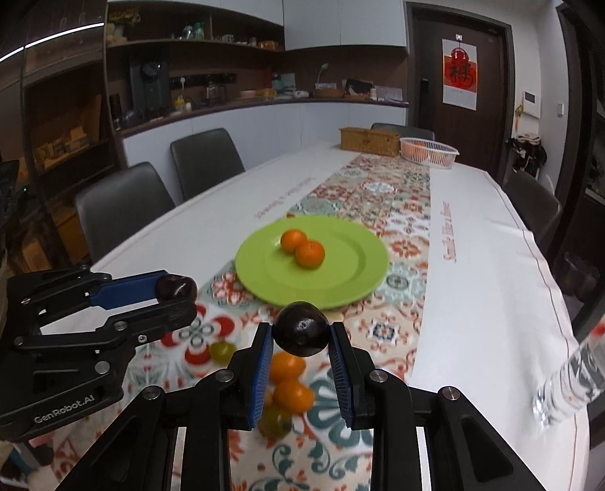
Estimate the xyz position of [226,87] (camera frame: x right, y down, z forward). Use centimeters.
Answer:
(-56.1, -119.4, 152.3)

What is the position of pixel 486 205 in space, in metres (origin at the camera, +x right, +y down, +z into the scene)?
(0.524, -0.126, 0.558)

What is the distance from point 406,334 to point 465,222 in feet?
1.195

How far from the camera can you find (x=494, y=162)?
1.701 m

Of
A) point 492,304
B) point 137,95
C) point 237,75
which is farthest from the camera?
point 237,75

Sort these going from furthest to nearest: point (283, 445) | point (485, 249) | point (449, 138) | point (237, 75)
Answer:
point (449, 138), point (237, 75), point (485, 249), point (283, 445)

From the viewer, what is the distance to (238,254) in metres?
0.357

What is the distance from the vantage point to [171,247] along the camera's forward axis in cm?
42.5

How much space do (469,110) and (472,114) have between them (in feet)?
0.129

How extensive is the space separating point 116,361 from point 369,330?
0.245 m

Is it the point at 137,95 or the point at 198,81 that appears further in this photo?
the point at 198,81

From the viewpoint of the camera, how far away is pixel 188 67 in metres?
1.253

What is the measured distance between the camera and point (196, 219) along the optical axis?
519 millimetres

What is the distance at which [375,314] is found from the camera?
276 millimetres

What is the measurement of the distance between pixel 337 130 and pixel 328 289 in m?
1.906

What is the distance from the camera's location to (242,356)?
0.089m

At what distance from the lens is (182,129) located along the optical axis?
3.290 feet

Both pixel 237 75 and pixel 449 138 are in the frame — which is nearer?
pixel 237 75

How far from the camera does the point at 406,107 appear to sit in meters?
1.605

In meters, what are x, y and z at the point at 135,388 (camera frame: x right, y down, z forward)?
(-0.184, 0.152, 0.190)

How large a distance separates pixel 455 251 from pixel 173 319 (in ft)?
1.403

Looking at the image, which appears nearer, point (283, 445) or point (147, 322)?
point (147, 322)

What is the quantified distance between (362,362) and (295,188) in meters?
0.578
